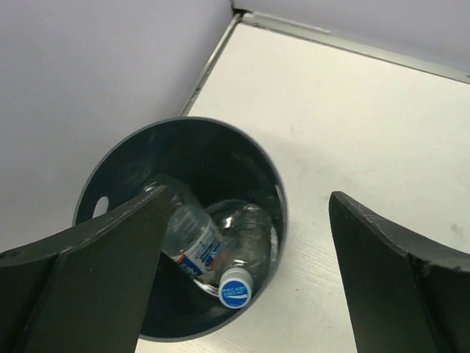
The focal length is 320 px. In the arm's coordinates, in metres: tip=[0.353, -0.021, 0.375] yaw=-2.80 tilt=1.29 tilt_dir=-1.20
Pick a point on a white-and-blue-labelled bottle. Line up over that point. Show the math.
White-and-blue-labelled bottle: at (194, 247)
Where the gripper would land: (278, 267)
Error right in the picture ≈ -0.079 m
Error up in the picture ≈ 0.004 m
Picture right, in the arm's axes = (cos(yaw), sin(yaw)) = (cos(-2.80), sin(-2.80)) = (-0.942, -0.335)
Picture up, in the arm's axes = (-sin(yaw), cos(yaw)) = (0.335, -0.942)
Move = error right · picture right + error up · picture up = -0.079 · (-0.942, -0.335) + 0.004 · (0.335, -0.942) = (0.076, 0.023) m
Target = tip + move = (0.353, -0.021) + (0.076, 0.023) = (0.429, 0.002) m
Distance to move = √(0.076² + 0.023²) = 0.079 m
Lined up to begin with (within 0.02 m)? 0.079 ≥ 0.02, so no
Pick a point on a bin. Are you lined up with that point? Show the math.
Bin: at (195, 149)
Where the gripper would land: (278, 267)
Error right in the picture ≈ -0.082 m
Error up in the picture ≈ 0.106 m
Picture right, in the arm's axes = (cos(yaw), sin(yaw)) = (cos(-2.80), sin(-2.80)) = (-0.942, -0.335)
Picture up, in the arm's axes = (-sin(yaw), cos(yaw)) = (0.335, -0.942)
Move = error right · picture right + error up · picture up = -0.082 · (-0.942, -0.335) + 0.106 · (0.335, -0.942) = (0.113, -0.072) m
Target = tip + move = (0.353, -0.021) + (0.113, -0.072) = (0.466, -0.093) m
Distance to move = √(0.113² + (-0.072)²) = 0.134 m
Lined up (within 0.02 m)? 0.134 ≥ 0.02, so no
